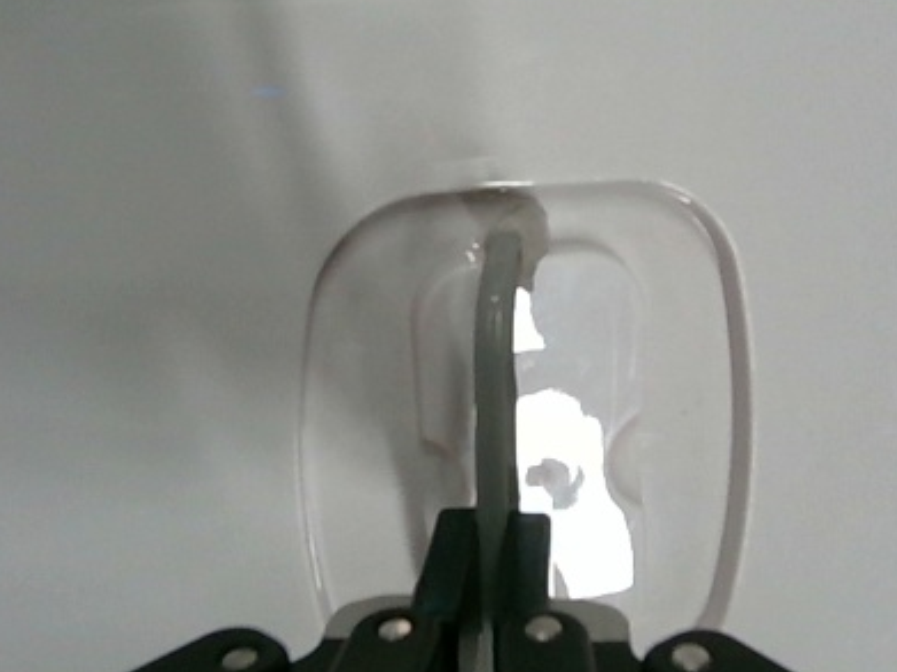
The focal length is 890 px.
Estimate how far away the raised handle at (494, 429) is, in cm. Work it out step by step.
Physical span ≈ 7.7 cm
Edges: (491, 620), (499, 230)
Span in pixels = √((499 − 491)² + (620 − 230)²) = 390 px
Distance from the camera = focal length × physical span ÷ span in pixels = 890 × 7.7 ÷ 390 = 17.6 cm
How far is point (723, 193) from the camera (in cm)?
21.4
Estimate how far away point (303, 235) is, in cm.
19.4
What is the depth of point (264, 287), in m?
0.19
